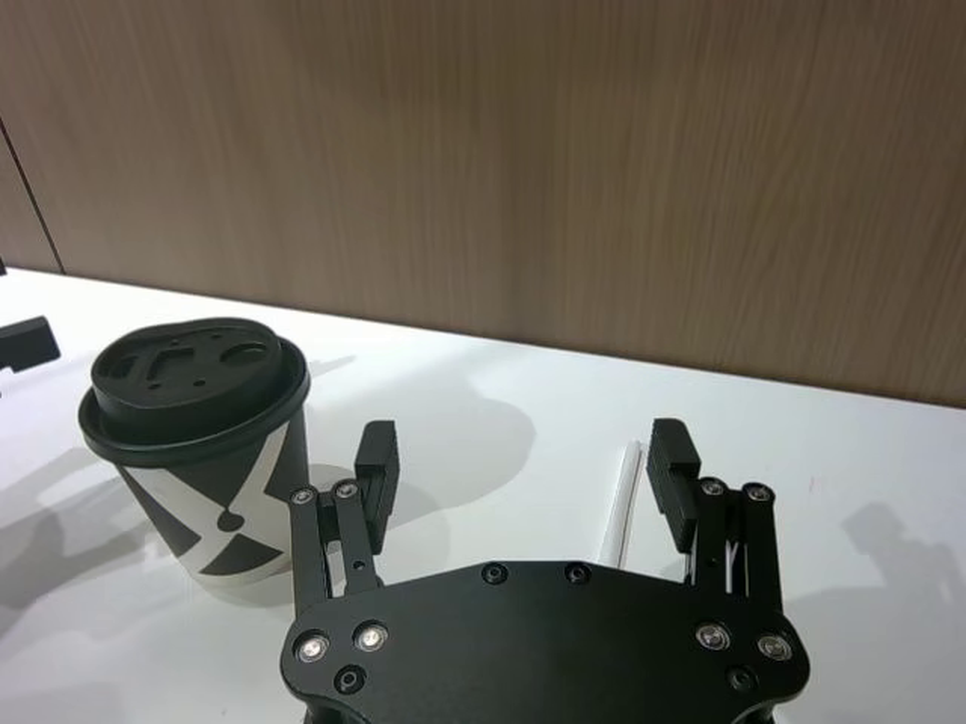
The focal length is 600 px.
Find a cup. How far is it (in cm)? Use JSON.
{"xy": [192, 403], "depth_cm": 22.3}
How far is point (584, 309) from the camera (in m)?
0.423
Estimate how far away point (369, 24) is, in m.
0.378
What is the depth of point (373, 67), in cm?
39.0
